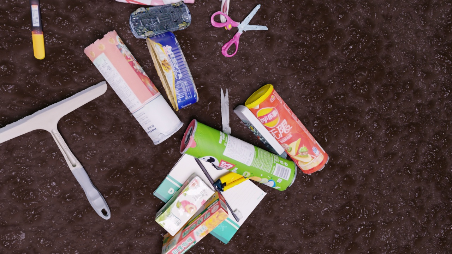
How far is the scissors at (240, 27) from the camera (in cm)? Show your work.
Edges: (210, 22), (260, 5)
True size across the view ≈ 11.0 cm
Size in pixels = sqrt((260 - 210)^2 + (22 - 5)^2) = 53 px
Focal length ≈ 320 px
Distance from the camera = focal length * true size / size in pixels = 320 * 11.0 / 53 = 66.4 cm
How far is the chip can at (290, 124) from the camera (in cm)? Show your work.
Edges: (255, 91), (322, 169)
True size across the view ≈ 22.5 cm
Size in pixels = sqrt((322 - 255)^2 + (169 - 91)^2) = 103 px
Distance from the camera = focal length * true size / size in pixels = 320 * 22.5 / 103 = 69.9 cm
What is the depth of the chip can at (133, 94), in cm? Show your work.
Edges: (97, 39), (169, 137)
True size across the view ≈ 23.0 cm
Size in pixels = sqrt((169 - 97)^2 + (137 - 39)^2) = 122 px
Distance from the camera = focal length * true size / size in pixels = 320 * 23.0 / 122 = 60.3 cm
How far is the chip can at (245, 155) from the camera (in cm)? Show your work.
Edges: (183, 135), (293, 182)
True size across the view ≈ 24.3 cm
Size in pixels = sqrt((293 - 183)^2 + (182 - 135)^2) = 120 px
Distance from the camera = focal length * true size / size in pixels = 320 * 24.3 / 120 = 64.8 cm
